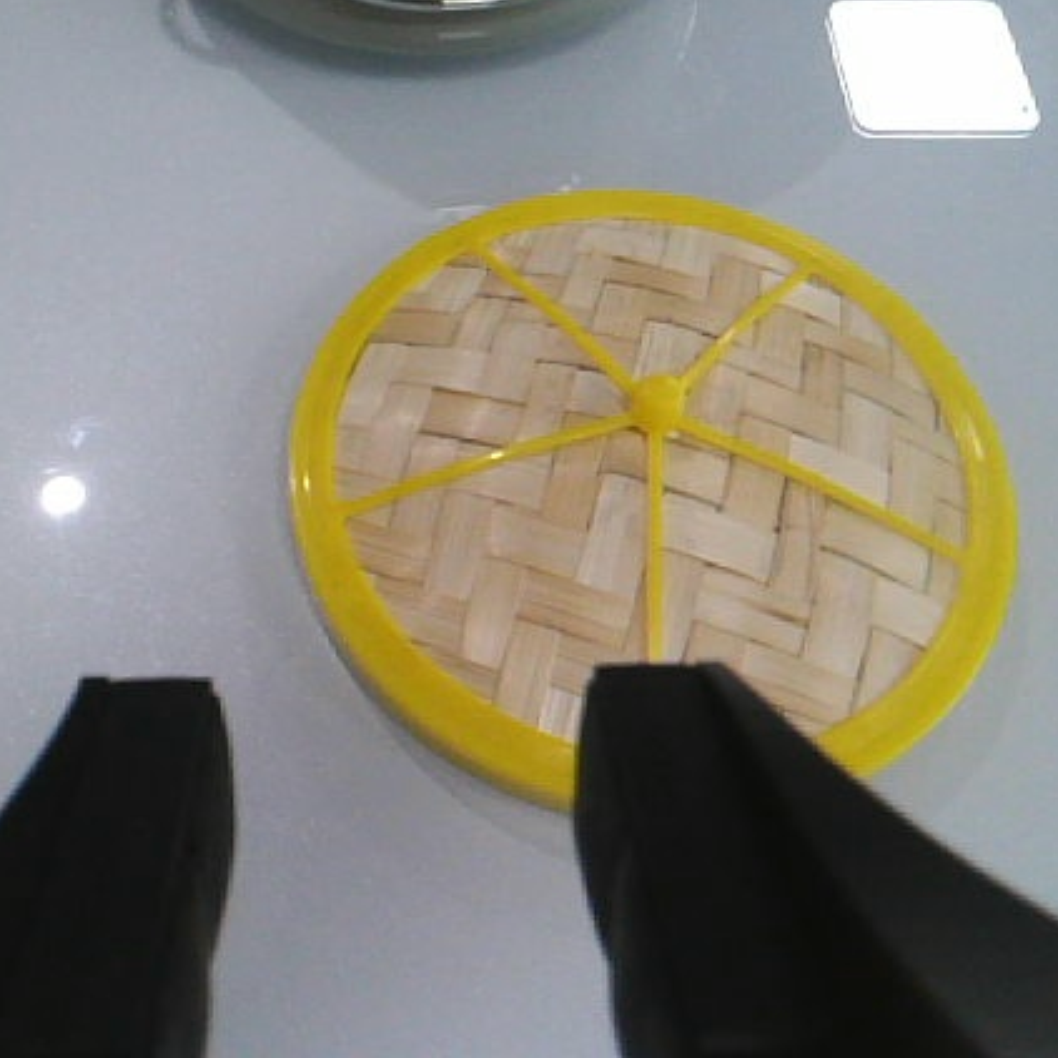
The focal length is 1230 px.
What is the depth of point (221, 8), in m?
0.525
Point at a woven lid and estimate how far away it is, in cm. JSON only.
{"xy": [618, 424], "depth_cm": 36.7}
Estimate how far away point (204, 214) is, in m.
0.465
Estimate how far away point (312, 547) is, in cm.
36.9
